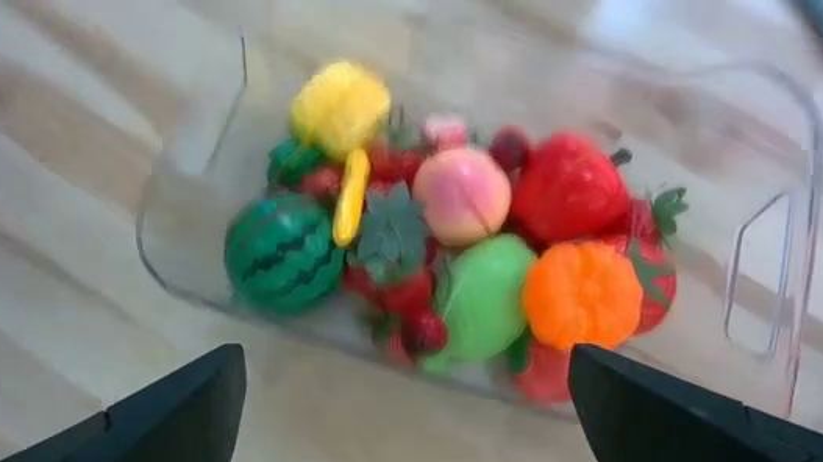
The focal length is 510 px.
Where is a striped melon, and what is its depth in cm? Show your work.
Location: (283, 253)
Endpoints: (268, 196), (299, 312)
Size in the image = √((299 − 268)² + (312 − 196)²) = 120 px
Actual size ≈ 5.9 cm
Distance = focal length × actual size ÷ size in the image = 510 × 5.9 ÷ 120 = 25.1 cm
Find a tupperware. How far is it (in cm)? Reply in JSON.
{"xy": [798, 188], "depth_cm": 32.1}
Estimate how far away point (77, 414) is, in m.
0.279
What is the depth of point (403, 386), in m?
0.287
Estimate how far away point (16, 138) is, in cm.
31.3
